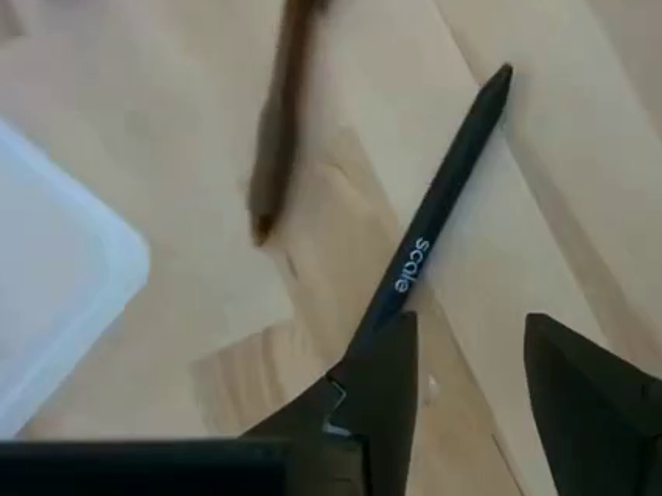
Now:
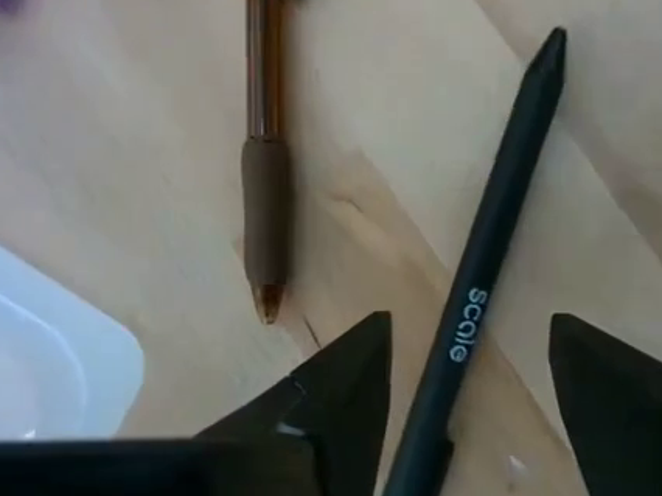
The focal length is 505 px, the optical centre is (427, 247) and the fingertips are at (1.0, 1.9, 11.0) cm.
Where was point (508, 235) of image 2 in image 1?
[452, 204]
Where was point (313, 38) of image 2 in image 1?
[328, 40]
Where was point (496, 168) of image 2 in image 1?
[449, 155]
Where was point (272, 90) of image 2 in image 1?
[292, 73]
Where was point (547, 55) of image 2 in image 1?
[497, 81]
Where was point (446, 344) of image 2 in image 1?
[393, 278]
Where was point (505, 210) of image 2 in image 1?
[452, 187]
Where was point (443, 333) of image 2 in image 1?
[392, 270]
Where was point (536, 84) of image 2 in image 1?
[486, 101]
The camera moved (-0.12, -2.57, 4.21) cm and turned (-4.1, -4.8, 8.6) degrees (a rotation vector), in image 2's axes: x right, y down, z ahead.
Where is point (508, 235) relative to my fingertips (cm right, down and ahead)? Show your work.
Match in image 1: (452, 204)
Lens distortion: small
With the camera's turn undone = (452, 204) rotated by (4.1, 4.8, -8.6) degrees = (485, 160)
Shift in y = 160 − 235 = -75 px
Pixels from centre = 160 − 247 = -87 px
Depth = (focal length × move down − pixels from centre × move ahead) ÷ shift = (505 × (-2.57) − (-87) × 4.21) ÷ (-75) = (-1297.85 − (-366.27)) ÷ (-75) = -931.58 ÷ (-75) = 12.4 cm
Right of the camera = (x − centre x) × depth ÷ focal length = (508 − 427) × 12.4 ÷ 505 = 2.0 cm
Down from the camera = (y − centre y) × depth ÷ focal length = (235 − 247) × 12.4 ÷ 505 = -0.3 cm
From the fingertips = (right, down, depth) − fingertips = (2.0, -0.3, 12.4) − (1.0, 1.9, 11.0) = (1.0, -2.2, 1.4) cm
Would the fingertips close on that exact spot? no
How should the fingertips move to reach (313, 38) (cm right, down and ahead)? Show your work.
Match in image 1: (328, 40)
Lens distortion: small
With the camera's turn undone = (328, 40) rotated by (4.1, 4.8, -8.6) degrees = (336, 15)
Shift in x = 336 − 313 = 23 px
Pixels from centre = 336 − 427 = -91 px
Depth = (focal length × move right − pixels from centre × move ahead) ÷ shift = (505 × (-0.12) − (-91) × 4.21) ÷ 23 = (-60.6 − (-383.11)) ÷ 23 = 322.51 ÷ 23 = 14.0 cm
Right of the camera = (x − centre x) × depth ÷ focal length = (313 − 427) × 14.0 ÷ 505 = -3.2 cm
Down from the camera = (y − centre y) × depth ÷ focal length = (38 − 247) × 14.0 ÷ 505 = -5.8 cm
From the fingertips = (right, down, depth) − fingertips = (-3.2, -5.8, 14.0) − (1.0, 1.9, 11.0) = (-4.2, -7.7, 3.0) cm
Would the fingertips close on that exact spot? no
